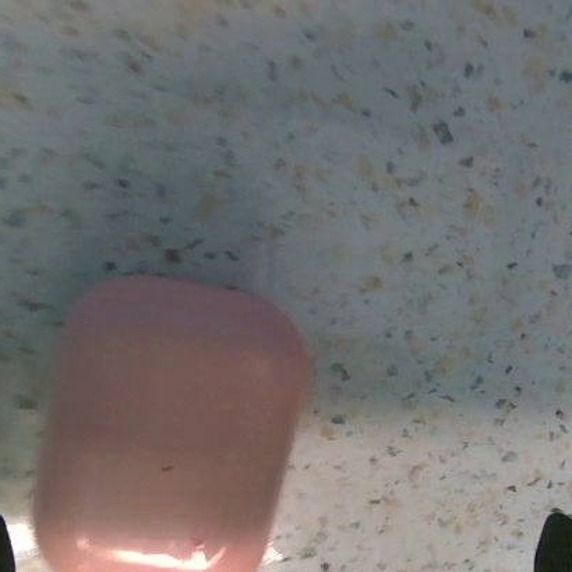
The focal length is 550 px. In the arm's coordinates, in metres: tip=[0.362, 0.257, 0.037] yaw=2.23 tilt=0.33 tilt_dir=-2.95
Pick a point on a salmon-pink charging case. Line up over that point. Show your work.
Salmon-pink charging case: at (180, 384)
Going straight down, the gripper lands at: (263, 514)
Gap right in the image ≈ -0.014 m
Gap up in the image ≈ 0.027 m
Image right, in the arm's axes = (cos(yaw), sin(yaw)) = (cos(2.23), sin(2.23)) = (-0.612, 0.790)
Image up, in the arm's axes = (-sin(yaw), cos(yaw)) = (-0.790, -0.612)
Move = gap right × image right + gap up × image up = -0.014 × (-0.612, 0.790) + 0.027 × (-0.790, -0.612) = (-0.013, -0.028) m
Target = tip + move = (0.362, 0.257) + (-0.013, -0.028) = (0.349, 0.229) m
Distance to move = √((-0.013)² + (-0.028)²) = 0.031 m
Lined up before moving (within 0.02 m)? 0.031 ≥ 0.02, so no
